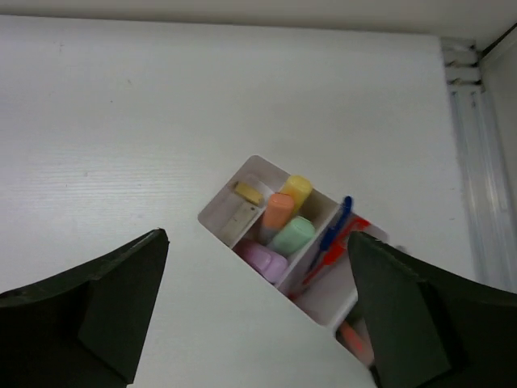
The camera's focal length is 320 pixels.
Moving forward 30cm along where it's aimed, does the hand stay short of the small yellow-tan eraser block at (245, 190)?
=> no
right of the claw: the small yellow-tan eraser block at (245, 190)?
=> no
